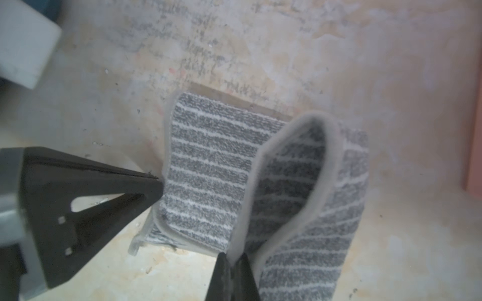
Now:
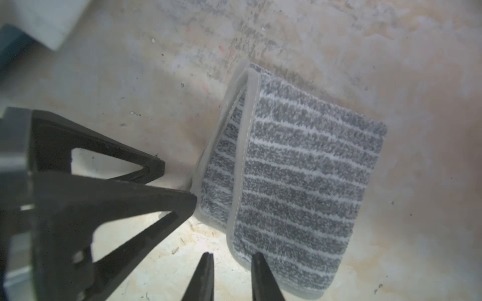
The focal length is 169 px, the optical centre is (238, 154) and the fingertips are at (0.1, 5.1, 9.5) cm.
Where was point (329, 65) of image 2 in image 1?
[280, 73]
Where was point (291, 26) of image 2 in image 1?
[238, 38]
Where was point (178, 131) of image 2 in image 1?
[139, 156]
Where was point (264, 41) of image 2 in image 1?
[213, 57]
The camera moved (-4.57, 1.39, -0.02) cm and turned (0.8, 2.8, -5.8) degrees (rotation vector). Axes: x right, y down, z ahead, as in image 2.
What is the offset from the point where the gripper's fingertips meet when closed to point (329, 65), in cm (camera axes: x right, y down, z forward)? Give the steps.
In image 1: (280, 73)
Lens distortion: small
Corrected for the turn = (280, 73) rotated by (-0.8, -2.8, 5.8) degrees = (279, 81)
Parallax in x = 279 - 329 = -50 px
Pixels from centre = 279 - 238 = 41 px
Depth = (focal length * move right - pixels from centre * move ahead) / parallax = (169 * (-4.57) - 41 * (-0.02)) / (-50) = (-772.33 - (-0.82)) / (-50) = -771.51 / (-50) = 15.4 cm
Right of the camera ≈ 8.3 cm
Down from the camera ≈ -7.6 cm
From the fingertips = (right, down, depth) - fingertips = (8.3, -7.6, 15.4) - (0.1, 5.1, 9.5) = (8.2, -12.7, 5.9) cm
Would closing now pinch that exact spot? no
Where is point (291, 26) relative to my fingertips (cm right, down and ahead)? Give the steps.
In image 1: (238, 38)
Lens distortion: small
Corrected for the turn = (238, 38) rotated by (-0.8, -2.8, 5.8) degrees = (241, 42)
Parallax in x = 241 - 291 = -50 px
Pixels from centre = 241 - 238 = 3 px
Depth = (focal length * move right - pixels from centre * move ahead) / parallax = (169 * (-4.57) - 3 * (-0.02)) / (-50) = (-772.33 - (-0.06)) / (-50) = -772.27 / (-50) = 15.4 cm
Right of the camera ≈ 4.9 cm
Down from the camera ≈ -10.9 cm
From the fingertips = (right, down, depth) - fingertips = (4.9, -10.9, 15.4) - (0.1, 5.1, 9.5) = (4.8, -16.0, 5.9) cm
Would closing now pinch that exact spot? no
